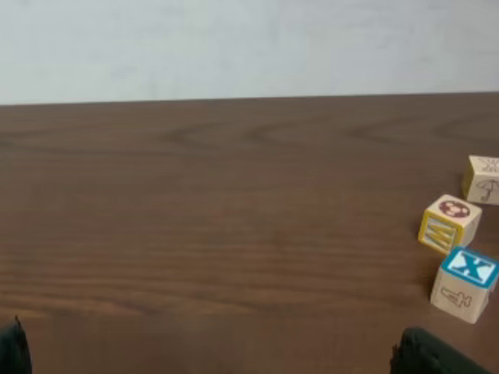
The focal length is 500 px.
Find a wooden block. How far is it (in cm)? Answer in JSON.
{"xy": [449, 221], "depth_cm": 34.5}
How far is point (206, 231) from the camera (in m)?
0.39
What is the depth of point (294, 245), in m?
0.37
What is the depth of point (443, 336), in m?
0.30
